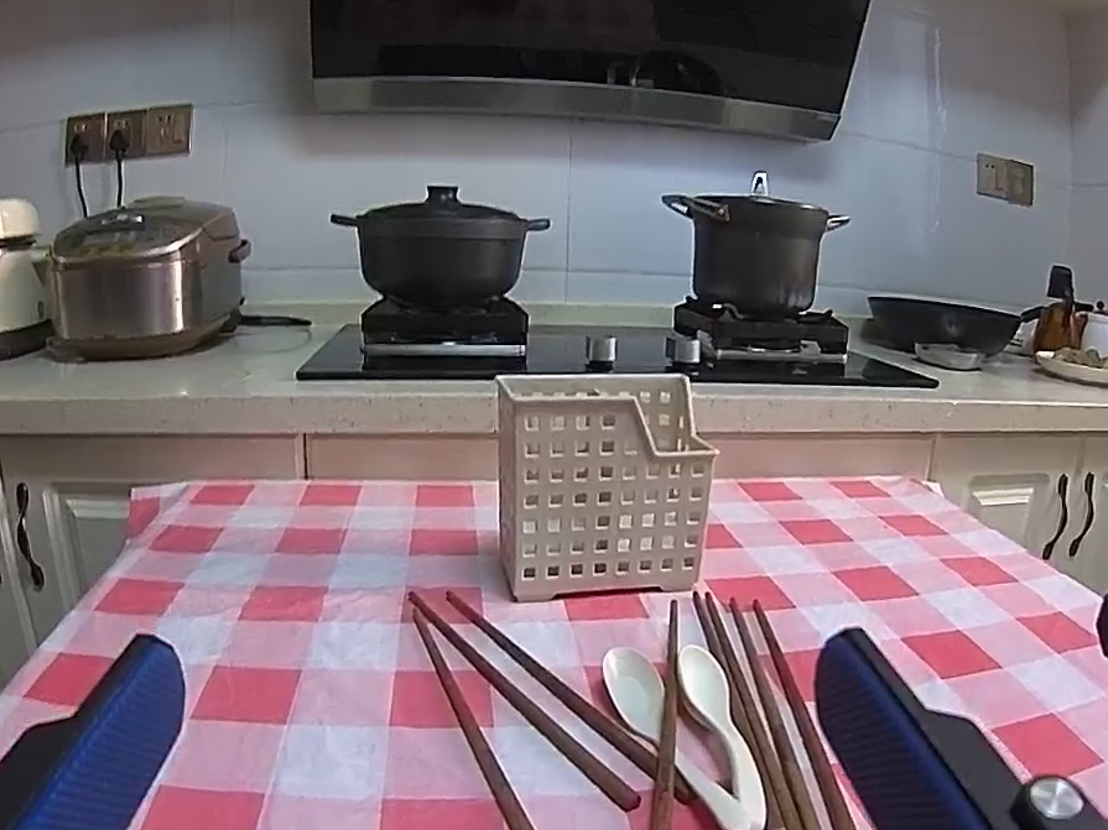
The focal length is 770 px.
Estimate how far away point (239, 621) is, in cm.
49.1
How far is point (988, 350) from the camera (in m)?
1.134
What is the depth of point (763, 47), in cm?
110.5
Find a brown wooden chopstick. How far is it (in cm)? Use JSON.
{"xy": [789, 687], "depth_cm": 41.5}
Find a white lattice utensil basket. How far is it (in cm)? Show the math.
Pixel: (603, 464)
Opposite edges: (500, 488), (709, 484)
Apparent size = sqrt((709 - 500)^2 + (488 - 484)^2) = 209 px
Actual size: about 14.9 cm
Distance from the camera = focal length * actual size / apparent size = 770 * 14.9 / 209 = 54.9 cm
